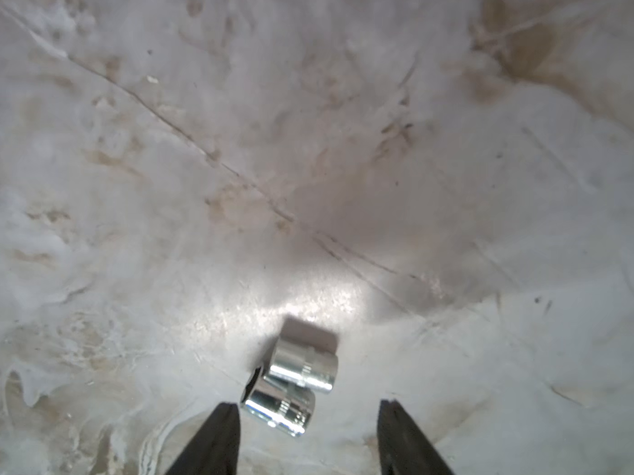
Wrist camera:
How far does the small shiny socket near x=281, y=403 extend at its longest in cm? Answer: approx. 2.7 cm
